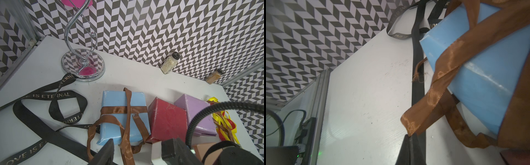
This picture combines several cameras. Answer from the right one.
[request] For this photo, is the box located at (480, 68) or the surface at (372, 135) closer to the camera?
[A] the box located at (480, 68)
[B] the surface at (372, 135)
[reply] [A] the box located at (480, 68)
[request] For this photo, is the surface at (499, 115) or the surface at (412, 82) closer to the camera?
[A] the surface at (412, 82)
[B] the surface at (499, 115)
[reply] [B] the surface at (499, 115)
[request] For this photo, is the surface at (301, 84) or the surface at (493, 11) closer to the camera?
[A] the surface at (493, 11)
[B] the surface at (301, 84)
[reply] [A] the surface at (493, 11)
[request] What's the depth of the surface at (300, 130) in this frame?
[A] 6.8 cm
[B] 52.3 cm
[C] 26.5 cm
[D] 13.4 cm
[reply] [C] 26.5 cm
